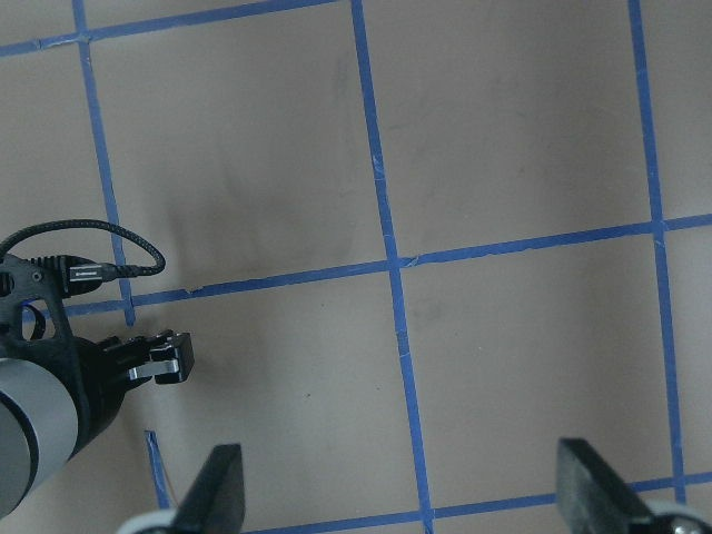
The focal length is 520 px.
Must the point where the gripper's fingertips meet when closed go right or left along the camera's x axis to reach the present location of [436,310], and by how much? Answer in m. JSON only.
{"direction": "right", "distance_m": 0.060}

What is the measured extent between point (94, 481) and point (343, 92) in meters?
0.43

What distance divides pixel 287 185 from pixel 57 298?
0.21 meters

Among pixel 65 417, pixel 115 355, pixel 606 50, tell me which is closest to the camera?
pixel 65 417

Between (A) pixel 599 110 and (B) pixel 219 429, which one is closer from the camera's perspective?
(A) pixel 599 110

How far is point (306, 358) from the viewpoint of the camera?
478 millimetres

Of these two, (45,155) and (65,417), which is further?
(45,155)

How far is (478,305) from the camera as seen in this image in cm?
47.0

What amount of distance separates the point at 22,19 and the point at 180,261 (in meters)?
0.26

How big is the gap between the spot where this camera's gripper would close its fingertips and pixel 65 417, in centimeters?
23.4

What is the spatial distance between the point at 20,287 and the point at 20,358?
44 mm

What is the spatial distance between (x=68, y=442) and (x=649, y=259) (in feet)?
1.55

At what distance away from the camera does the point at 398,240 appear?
1.530 ft

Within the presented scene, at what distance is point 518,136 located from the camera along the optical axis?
456mm

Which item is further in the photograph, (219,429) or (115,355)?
(219,429)

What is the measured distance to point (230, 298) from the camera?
474mm

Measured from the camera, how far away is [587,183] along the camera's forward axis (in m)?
0.46

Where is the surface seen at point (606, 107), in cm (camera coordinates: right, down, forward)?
(21.8, -14.0, 45.2)

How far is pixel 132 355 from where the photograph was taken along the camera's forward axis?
38.1 centimetres

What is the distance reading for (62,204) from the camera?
0.47 metres

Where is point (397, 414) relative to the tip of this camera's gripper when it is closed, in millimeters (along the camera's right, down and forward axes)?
(25, 79, 321)

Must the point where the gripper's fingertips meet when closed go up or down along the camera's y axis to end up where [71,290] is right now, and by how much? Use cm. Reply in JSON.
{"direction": "up", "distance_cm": 4.2}

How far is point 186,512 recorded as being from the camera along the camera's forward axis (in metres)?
0.11

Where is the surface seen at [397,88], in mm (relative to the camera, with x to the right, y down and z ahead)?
(35, -157, 454)

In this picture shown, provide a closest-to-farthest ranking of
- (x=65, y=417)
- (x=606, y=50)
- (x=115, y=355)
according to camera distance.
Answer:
(x=65, y=417), (x=115, y=355), (x=606, y=50)

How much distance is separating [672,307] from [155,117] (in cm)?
49.5

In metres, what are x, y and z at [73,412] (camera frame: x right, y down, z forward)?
(-0.172, 0.088, 0.312)
